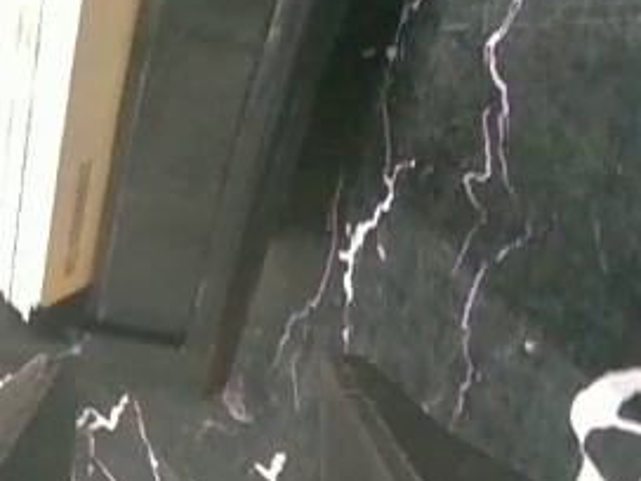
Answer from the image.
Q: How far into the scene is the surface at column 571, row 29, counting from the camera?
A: 148 mm
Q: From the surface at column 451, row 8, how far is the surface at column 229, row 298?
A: 60 mm
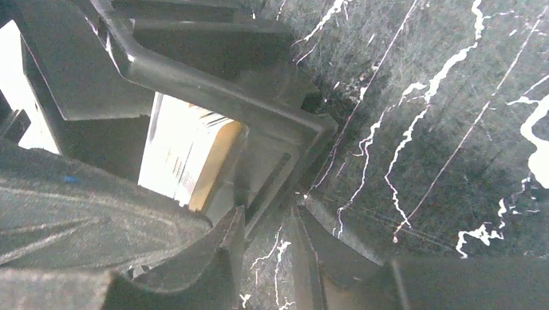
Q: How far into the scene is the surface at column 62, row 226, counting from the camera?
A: 96 mm
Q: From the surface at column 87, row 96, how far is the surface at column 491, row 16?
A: 170 mm
